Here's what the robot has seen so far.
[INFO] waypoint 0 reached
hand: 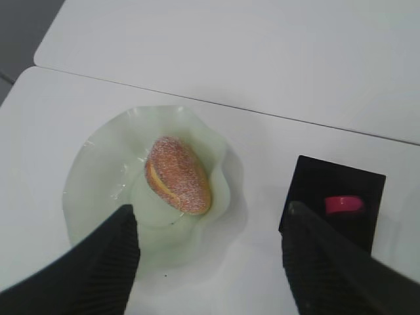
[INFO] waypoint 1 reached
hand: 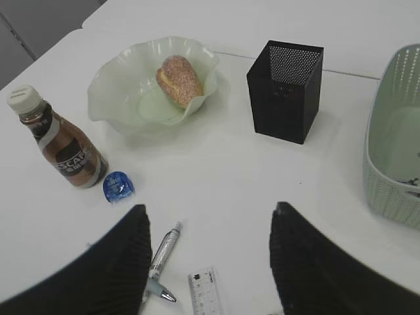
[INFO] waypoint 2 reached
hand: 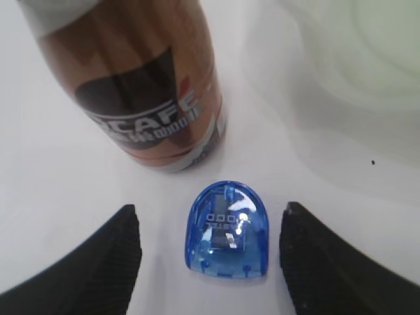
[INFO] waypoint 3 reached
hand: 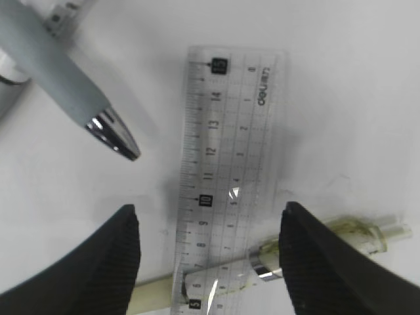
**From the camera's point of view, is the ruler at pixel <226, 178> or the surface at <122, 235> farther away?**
Comparing how far the surface at <122, 235> and the ruler at pixel <226, 178> are from the camera, the farther is the ruler at pixel <226, 178>.

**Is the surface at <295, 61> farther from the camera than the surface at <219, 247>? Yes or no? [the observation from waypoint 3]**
No

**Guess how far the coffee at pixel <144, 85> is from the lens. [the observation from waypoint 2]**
The depth of the coffee at pixel <144, 85> is 9.9 centimetres.

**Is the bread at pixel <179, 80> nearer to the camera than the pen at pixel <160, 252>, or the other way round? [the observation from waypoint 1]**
Of the pen at pixel <160, 252> and the bread at pixel <179, 80>, the camera is closer to the pen.

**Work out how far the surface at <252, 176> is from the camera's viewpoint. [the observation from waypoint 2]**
The surface at <252, 176> sits 16.6 centimetres from the camera.

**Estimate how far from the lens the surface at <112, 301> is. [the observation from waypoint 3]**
Looking through the camera, the surface at <112, 301> is about 8.9 centimetres away.

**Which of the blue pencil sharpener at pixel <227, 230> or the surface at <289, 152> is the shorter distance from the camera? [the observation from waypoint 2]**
The nearer to the camera, of the blue pencil sharpener at pixel <227, 230> and the surface at <289, 152>, is the blue pencil sharpener at pixel <227, 230>.

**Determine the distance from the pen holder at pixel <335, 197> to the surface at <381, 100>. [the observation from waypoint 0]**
The pen holder at pixel <335, 197> and the surface at <381, 100> are 19.6 centimetres apart.

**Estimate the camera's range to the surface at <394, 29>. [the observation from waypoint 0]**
The picture puts the surface at <394, 29> at a depth of 43.3 centimetres.

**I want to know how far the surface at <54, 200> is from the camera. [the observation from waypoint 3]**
Relative to the camera, the surface at <54, 200> sits at a depth of 12.9 centimetres.

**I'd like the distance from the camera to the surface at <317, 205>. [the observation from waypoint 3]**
Seen from the camera, the surface at <317, 205> lies at a depth of 13.2 centimetres.

